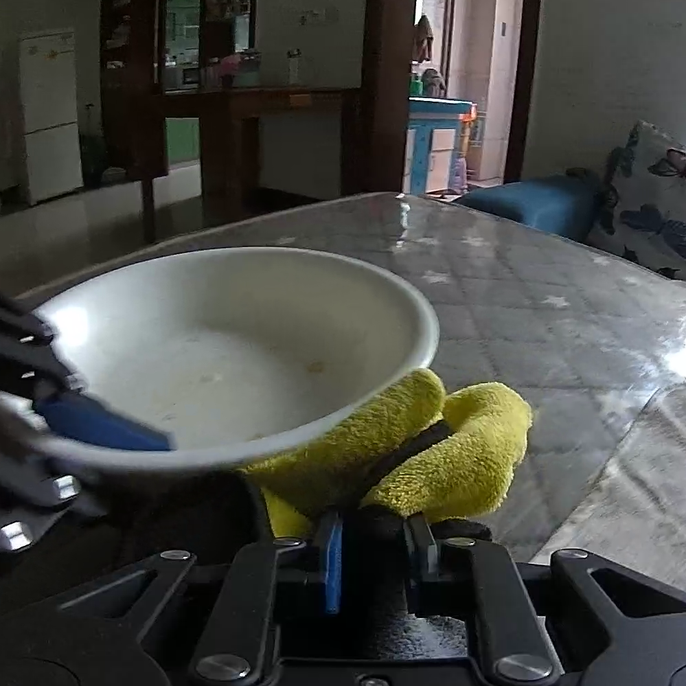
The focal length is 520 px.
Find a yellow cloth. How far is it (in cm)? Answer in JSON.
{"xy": [463, 476], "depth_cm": 14.6}
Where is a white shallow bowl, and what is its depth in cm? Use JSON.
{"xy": [242, 353], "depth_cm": 29.0}
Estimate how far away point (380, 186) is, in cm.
242.4
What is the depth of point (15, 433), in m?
0.154
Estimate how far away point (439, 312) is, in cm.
36.1
